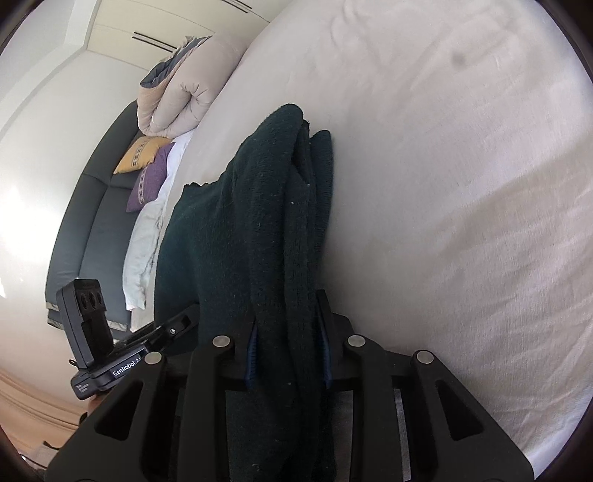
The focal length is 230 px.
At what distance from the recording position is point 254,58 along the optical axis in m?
0.63

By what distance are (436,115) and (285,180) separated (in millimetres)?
101

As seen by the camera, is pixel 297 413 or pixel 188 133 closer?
pixel 297 413

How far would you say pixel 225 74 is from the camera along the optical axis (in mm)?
991

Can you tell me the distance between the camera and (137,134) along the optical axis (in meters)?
1.43

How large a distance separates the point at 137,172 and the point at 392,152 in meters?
1.68

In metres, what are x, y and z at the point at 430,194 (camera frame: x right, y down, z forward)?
(0.071, -0.021, 0.097)

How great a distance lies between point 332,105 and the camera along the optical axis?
0.18 m

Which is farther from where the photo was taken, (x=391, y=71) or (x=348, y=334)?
(x=391, y=71)

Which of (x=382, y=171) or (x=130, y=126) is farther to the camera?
(x=130, y=126)

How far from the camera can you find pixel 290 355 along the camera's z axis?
9.2 centimetres

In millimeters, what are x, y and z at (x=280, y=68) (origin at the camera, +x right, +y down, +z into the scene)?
(-17, -326, 353)

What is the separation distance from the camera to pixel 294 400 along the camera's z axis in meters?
0.09

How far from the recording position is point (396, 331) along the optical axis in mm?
90

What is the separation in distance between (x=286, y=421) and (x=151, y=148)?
5.163ft

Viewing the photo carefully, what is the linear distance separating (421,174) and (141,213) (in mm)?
1399

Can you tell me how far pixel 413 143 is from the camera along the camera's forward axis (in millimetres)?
112

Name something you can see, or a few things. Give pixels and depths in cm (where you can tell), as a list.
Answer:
- purple pillow (152,182): 114.1 cm
- yellow pillow (141,154): 119.5 cm
- dark headboard (88,230)
